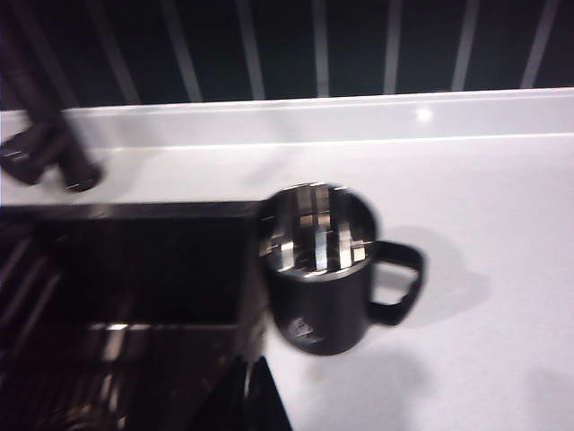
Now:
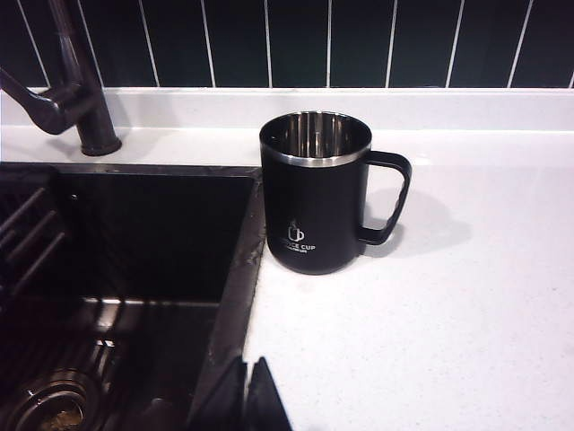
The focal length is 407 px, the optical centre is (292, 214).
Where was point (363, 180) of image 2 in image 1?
[373, 274]
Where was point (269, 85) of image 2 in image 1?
[259, 98]
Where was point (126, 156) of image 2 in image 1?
[110, 189]
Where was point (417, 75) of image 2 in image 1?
[424, 80]
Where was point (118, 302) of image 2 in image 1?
[125, 326]
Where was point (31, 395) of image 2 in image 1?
out of view
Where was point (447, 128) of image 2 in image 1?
[457, 134]
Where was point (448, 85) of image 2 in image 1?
[457, 89]
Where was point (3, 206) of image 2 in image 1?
out of view
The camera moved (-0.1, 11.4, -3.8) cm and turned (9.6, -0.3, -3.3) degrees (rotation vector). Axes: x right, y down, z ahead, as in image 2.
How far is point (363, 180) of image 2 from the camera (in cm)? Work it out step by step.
In image 1: (373, 274)
Lens distortion: small
Corrected for the turn = (373, 274) rotated by (-9.6, 0.3, 3.3) degrees = (373, 351)
Disparity in y = 351 - 180 = 171 px
Pixels from centre = 351 - 214 = 137 px
Depth = (focal length * move down - pixels from centre * move ahead) / disparity = (407 * 11.4 - 137 * (-3.8)) / 171 = (4639.8 - (-520.6)) / 171 = 5160.4 / 171 = 30.2 cm
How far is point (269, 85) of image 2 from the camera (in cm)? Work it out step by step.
In image 1: (259, 98)
Lens distortion: small
Corrected for the turn = (259, 98) rotated by (-9.6, 0.3, 3.3) degrees = (267, 167)
Disparity in y = 167 - 85 = 82 px
Pixels from centre = 167 - 214 = -47 px
Depth = (focal length * move down - pixels from centre * move ahead) / disparity = (407 * 11.4 - (-47) * (-3.8)) / 82 = (4639.8 - 178.6) / 82 = 4461.2 / 82 = 54.4 cm
